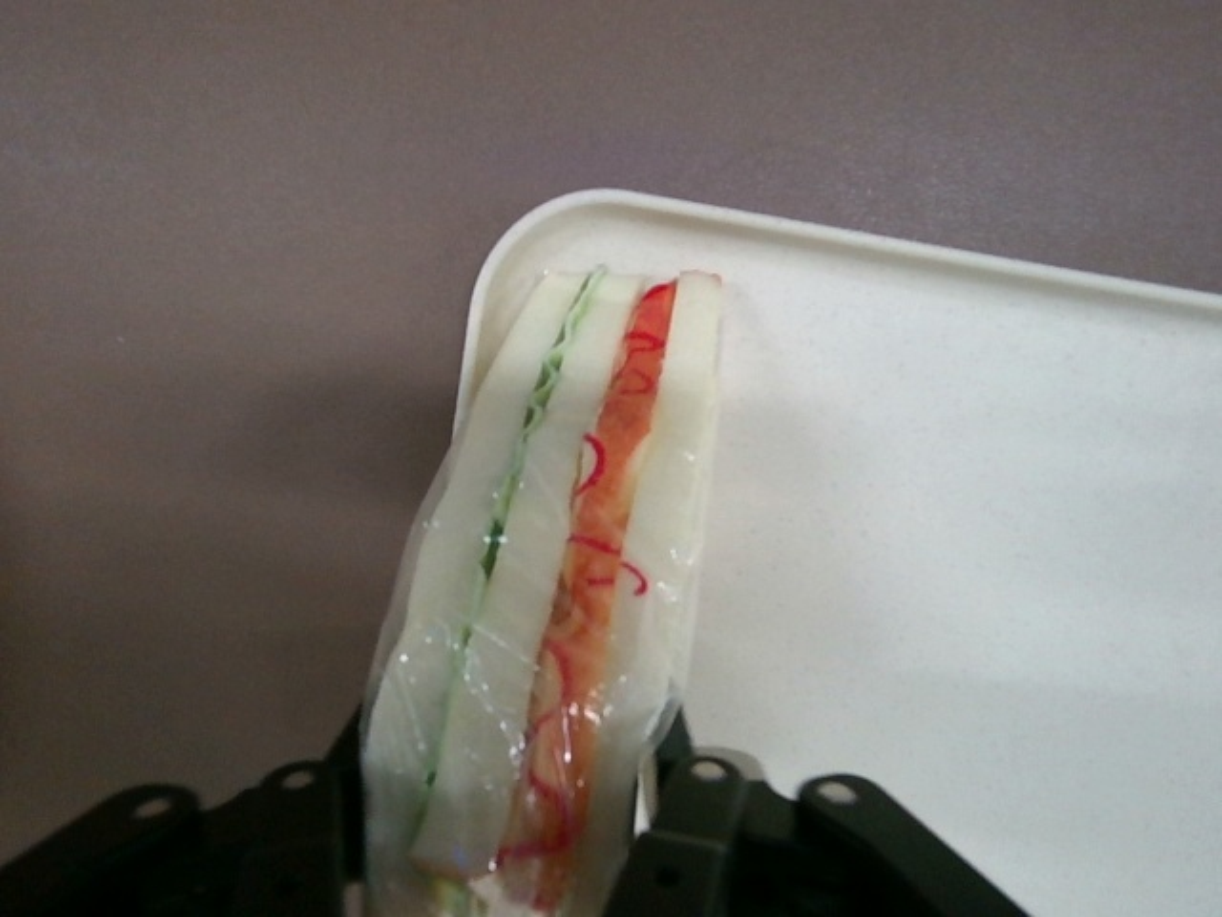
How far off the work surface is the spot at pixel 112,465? It's 0 millimeters up.
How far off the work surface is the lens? The camera is at 205 millimeters.
